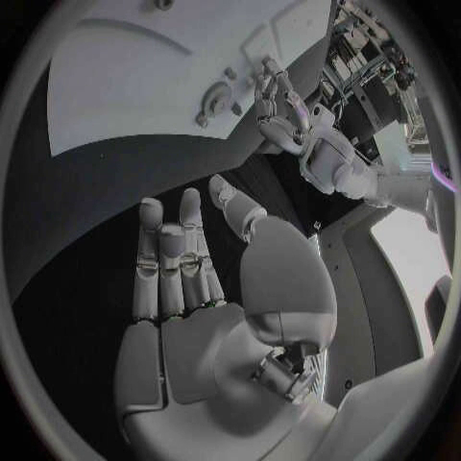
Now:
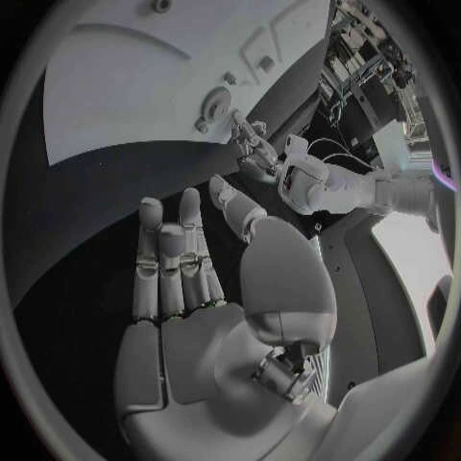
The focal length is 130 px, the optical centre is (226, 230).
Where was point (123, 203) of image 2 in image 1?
[123, 195]
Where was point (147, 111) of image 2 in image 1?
[148, 105]
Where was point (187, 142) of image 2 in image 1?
[188, 136]
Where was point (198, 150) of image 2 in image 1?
[198, 144]
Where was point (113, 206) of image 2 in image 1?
[114, 198]
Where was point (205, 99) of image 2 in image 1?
[205, 94]
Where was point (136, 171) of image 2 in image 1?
[137, 164]
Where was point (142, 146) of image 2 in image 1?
[143, 139]
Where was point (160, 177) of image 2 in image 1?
[161, 170]
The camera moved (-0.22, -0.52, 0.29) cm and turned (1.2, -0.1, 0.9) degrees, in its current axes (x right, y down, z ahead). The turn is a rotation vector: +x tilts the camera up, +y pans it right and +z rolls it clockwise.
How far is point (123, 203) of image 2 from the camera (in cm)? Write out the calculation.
In image 1: (123, 195)
Lens distortion: too large to triangulate
Depth ≈ 21.2 cm
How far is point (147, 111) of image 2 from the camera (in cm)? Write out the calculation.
In image 1: (148, 105)
Lens distortion: too large to triangulate
Depth ≈ 11.7 cm
